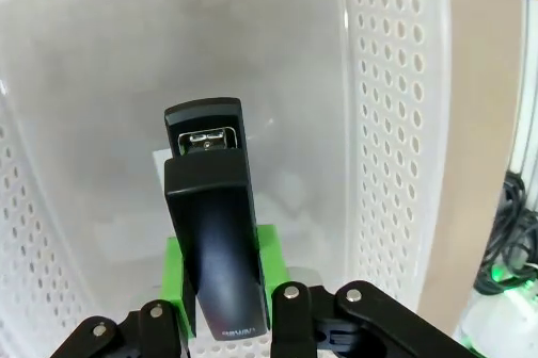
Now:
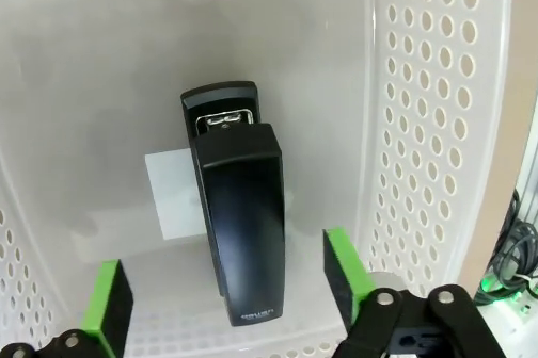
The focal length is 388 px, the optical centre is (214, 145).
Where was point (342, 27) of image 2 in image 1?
[317, 34]
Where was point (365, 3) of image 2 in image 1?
[338, 12]
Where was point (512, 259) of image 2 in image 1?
[522, 248]
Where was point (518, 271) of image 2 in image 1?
[528, 260]
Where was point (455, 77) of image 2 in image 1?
[410, 73]
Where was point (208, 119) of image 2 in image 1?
moved
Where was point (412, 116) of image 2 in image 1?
[381, 110]
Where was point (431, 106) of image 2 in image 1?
[394, 100]
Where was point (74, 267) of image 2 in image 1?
[95, 253]
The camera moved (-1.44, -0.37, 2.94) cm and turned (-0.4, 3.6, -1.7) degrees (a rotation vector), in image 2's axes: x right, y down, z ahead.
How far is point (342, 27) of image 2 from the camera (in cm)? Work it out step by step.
In image 1: (317, 34)
Lens distortion: too large to triangulate
Depth ~ 16.2 cm
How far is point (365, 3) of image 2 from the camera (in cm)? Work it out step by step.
In image 1: (338, 12)
Lens distortion: too large to triangulate
Depth ~ 15.8 cm
